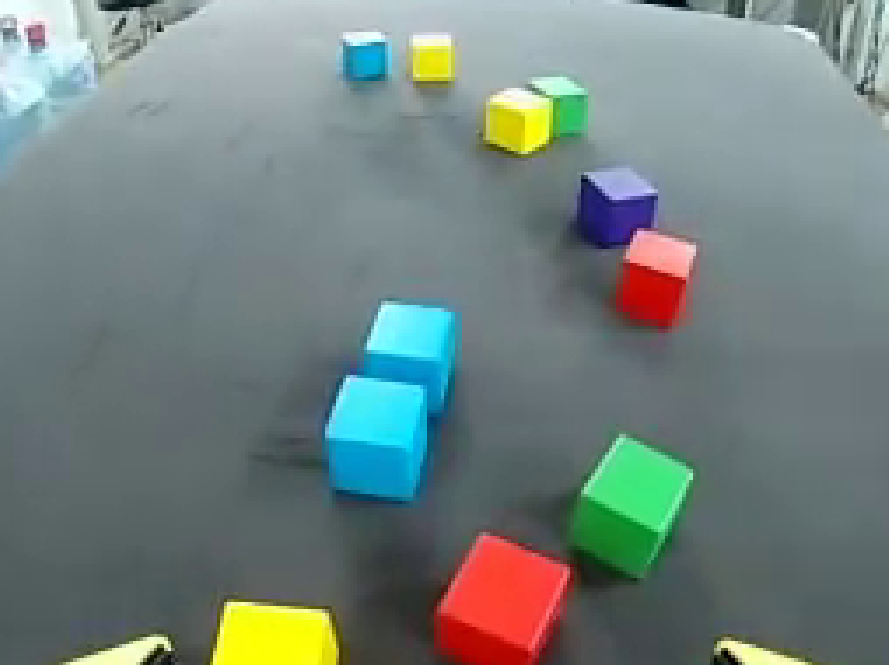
### Is the yellow cube located at (278, 656) on the right-hand or left-hand side of the green cube located at (635, 491) in this picture?
(a) right
(b) left
b

### Based on the image, is the green cube located at (635, 491) less than 10 millimetres across?
(a) No
(b) Yes
a

### Is the blue cube located at (379, 421) narrow enough to grasp if the fingers open to 48 millimetres?
(a) Yes
(b) No
a

### To put the purple cube located at (610, 194) where the yellow cube located at (278, 656) is, should it go right or left in the photo?
(a) right
(b) left
b

### Which horizontal direction in the frame leads the green cube located at (635, 491) to the blue cube located at (379, 421)?
(a) right
(b) left
b

